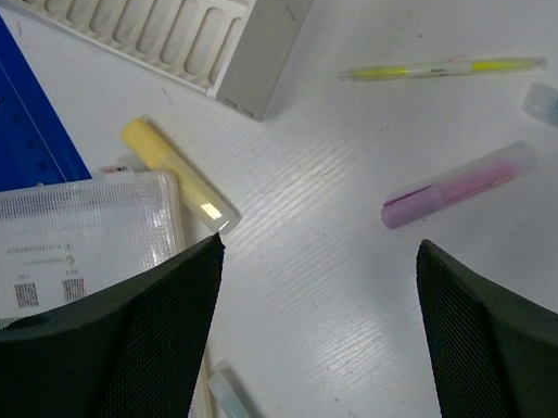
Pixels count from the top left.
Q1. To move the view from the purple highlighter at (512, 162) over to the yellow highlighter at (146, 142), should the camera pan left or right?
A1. Left

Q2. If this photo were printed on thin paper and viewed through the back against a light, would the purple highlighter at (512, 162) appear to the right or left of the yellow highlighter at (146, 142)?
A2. Left

